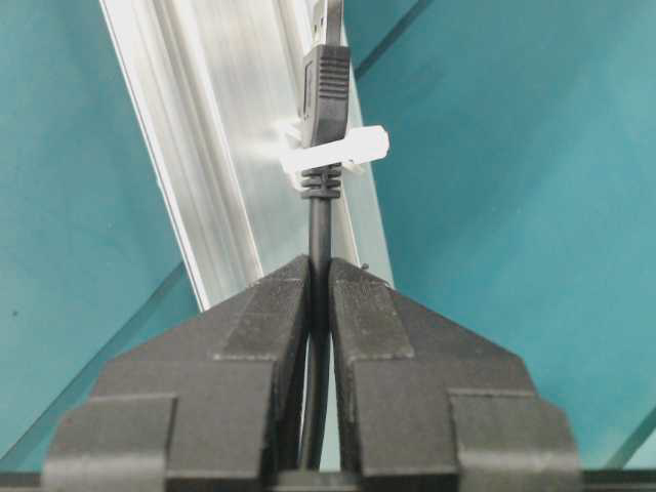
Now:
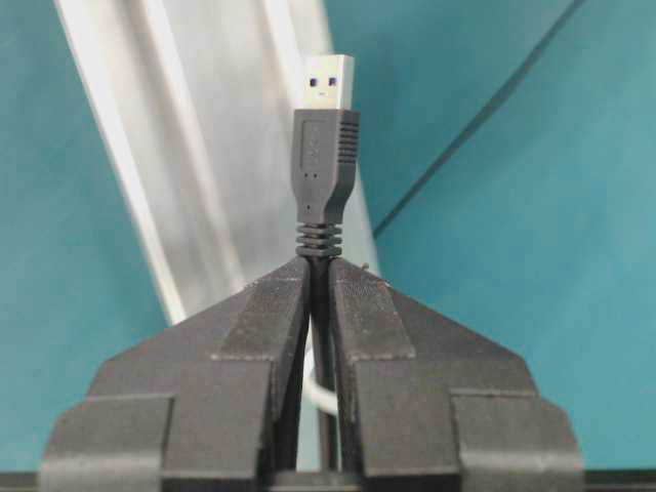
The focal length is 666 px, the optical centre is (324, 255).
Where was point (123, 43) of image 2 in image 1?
out of view
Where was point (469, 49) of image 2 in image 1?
out of view
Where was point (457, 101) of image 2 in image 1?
out of view
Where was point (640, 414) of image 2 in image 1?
[630, 305]
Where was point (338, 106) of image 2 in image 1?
moved
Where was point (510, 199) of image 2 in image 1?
[492, 55]
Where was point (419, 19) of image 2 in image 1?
out of view
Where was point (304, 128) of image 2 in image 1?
moved
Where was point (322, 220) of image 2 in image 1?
moved
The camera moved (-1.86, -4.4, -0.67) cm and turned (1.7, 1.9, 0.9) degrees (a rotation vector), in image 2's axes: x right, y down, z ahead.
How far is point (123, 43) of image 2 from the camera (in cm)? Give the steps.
Same point in image 1: out of view, so can't triangulate
Depth by eye ≈ 15.9 cm
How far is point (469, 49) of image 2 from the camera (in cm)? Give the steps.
Same point in image 1: out of view, so can't triangulate
Depth by eye ≈ 22.5 cm
